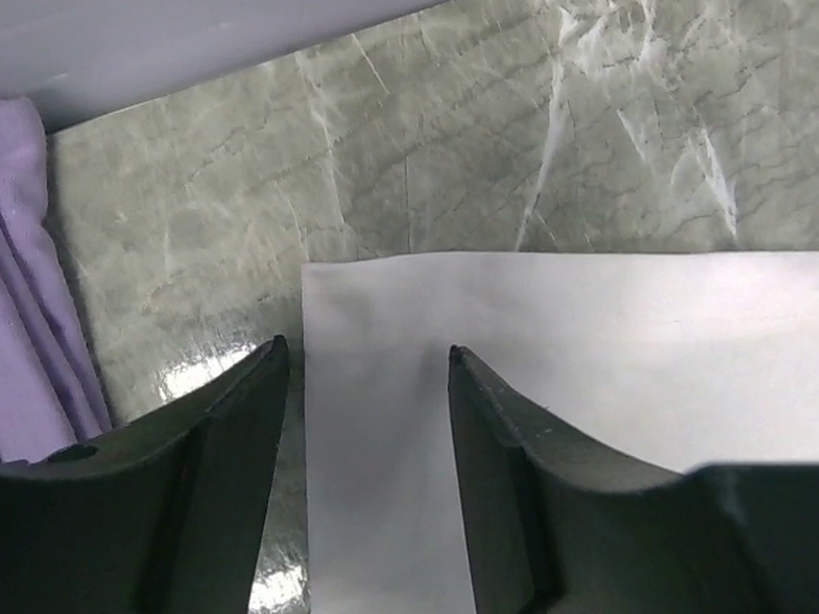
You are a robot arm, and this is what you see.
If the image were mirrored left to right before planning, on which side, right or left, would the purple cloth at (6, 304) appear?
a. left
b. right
b
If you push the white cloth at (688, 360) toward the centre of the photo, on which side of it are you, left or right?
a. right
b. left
a
